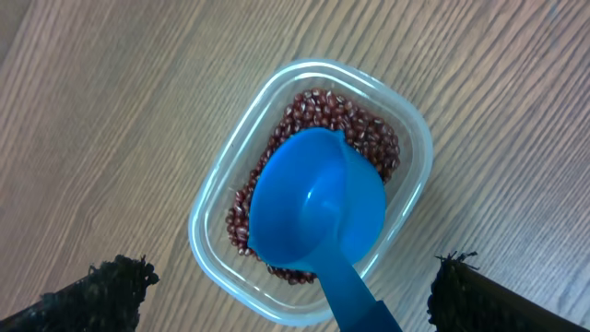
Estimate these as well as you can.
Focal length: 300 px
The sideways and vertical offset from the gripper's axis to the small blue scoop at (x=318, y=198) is 0.6 inches to the right and 0.8 inches down.
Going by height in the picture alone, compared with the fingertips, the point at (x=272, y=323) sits lower.
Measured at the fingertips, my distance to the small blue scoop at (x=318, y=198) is 3.3 inches.
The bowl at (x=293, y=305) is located 4.4 inches from the end effector's fingertips.
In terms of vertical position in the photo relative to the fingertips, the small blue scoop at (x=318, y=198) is further up.
